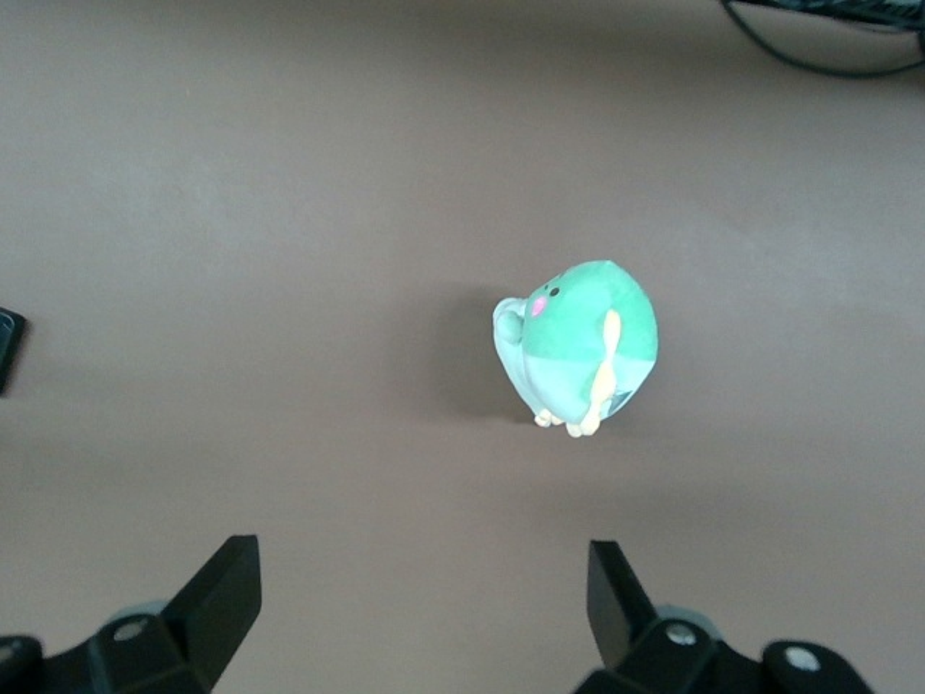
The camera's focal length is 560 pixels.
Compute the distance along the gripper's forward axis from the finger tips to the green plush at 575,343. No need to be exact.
10 in
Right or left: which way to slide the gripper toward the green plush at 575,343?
Right
